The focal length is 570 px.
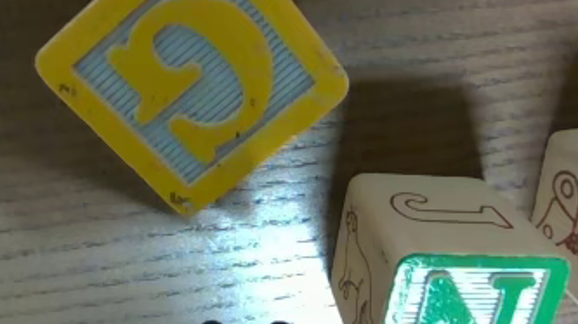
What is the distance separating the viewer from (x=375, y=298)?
0.10 metres

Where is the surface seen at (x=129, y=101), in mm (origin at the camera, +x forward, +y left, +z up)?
(71, 21, 8)

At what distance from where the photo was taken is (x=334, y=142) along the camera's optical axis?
0.11 metres

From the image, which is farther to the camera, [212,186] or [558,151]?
[558,151]

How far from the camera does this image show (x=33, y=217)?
4.22 inches

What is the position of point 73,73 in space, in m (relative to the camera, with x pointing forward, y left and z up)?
(0.068, 0.027, 0.011)

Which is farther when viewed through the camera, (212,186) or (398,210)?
(398,210)

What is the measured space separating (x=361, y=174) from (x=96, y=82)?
0.06m

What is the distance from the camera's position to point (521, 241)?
9.5 centimetres

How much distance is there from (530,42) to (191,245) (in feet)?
0.25

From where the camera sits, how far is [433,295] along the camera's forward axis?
91 mm

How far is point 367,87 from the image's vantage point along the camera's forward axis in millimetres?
108

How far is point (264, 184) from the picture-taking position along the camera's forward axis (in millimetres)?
112

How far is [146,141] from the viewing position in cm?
7.3

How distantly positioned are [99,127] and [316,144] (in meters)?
0.05

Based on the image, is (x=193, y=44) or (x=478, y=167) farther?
(x=478, y=167)

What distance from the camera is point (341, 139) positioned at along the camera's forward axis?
0.365 ft

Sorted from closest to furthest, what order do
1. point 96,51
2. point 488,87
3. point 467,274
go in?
point 96,51 → point 467,274 → point 488,87

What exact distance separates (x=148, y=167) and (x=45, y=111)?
0.04 m

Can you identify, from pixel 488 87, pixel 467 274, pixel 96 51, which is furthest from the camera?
pixel 488 87

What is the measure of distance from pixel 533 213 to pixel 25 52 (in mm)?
106

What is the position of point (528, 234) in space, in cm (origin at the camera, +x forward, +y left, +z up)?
(9.8, -4.0, -1.2)
